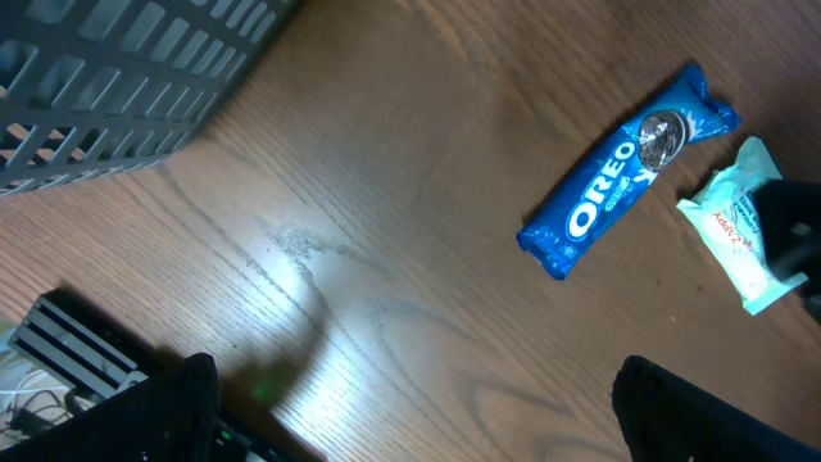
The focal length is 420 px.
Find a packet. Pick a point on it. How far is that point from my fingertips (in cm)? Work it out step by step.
Where the fingertips would meet: at (409, 379), depth ≈ 9.5 cm
Packet: at (683, 117), depth ≈ 32.1 cm
Forward = object depth − fingertip depth = 32.1 − 9.5 = 22.6 cm
Right of the fingertips ≈ 21.1 cm
Down from the fingertips ≈ -12.3 cm
Total distance = √(forward² + right² + down²) = √(22.6² + 21.1² + (-12.3)²) = 33.3 cm
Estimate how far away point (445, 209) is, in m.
0.365
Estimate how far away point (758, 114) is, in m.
0.349
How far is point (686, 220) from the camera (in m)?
0.364
